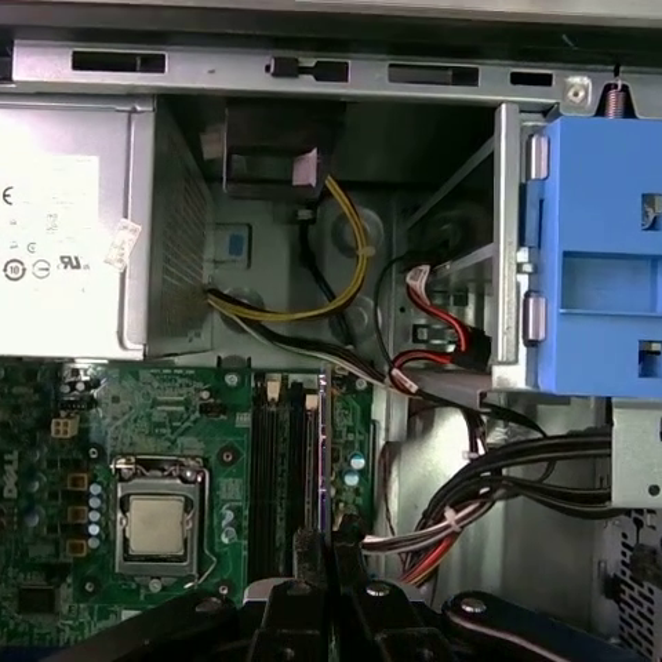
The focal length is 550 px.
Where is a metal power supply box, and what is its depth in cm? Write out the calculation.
Location: (21, 224)
Opposite edges: (27, 356), (33, 96)
Size in pixels = sqrt((33 - 27)^2 + (356 - 96)^2) = 260 px
True size ≈ 7.9 cm
Depth = focal length * true size / size in pixels = 550 * 7.9 / 260 = 16.7 cm
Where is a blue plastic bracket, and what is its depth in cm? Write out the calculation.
Location: (615, 231)
Opposite edges: (614, 395), (619, 120)
Size in pixels = sqrt((619 - 614)^2 + (395 - 120)^2) = 275 px
True size ≈ 8.0 cm
Depth = focal length * true size / size in pixels = 550 * 8.0 / 275 = 16.0 cm
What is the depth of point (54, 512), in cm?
30.4
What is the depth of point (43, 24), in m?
0.152
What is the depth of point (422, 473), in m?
0.323
